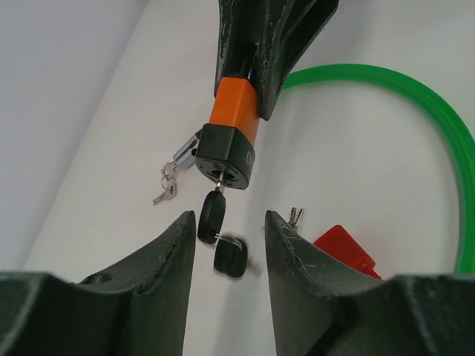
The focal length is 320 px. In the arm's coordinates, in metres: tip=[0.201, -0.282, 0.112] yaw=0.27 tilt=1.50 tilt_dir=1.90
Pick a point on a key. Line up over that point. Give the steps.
Key: pixel (213, 214)
Where the gripper would land: (230, 216)
Gap right in the image ≈ 0.003 m
Gap up in the image ≈ -0.005 m
Image right, in the arm's axes = (cos(yaw), sin(yaw)) = (cos(0.27), sin(0.27)) = (0.964, 0.267)
Image up, in the arm's axes = (-sin(yaw), cos(yaw)) = (-0.267, 0.964)
Move = gap right × image right + gap up × image up = 0.003 × (0.964, 0.267) + (-0.005) × (-0.267, 0.964) = (0.004, -0.004) m
New position = tip + move = (0.201, -0.282) + (0.004, -0.004) = (0.205, -0.286) m
Length of the move = √(0.004² + (-0.004)²) = 0.006 m
Already lined up (within 0.02 m)? 0.006 < 0.02, so yes
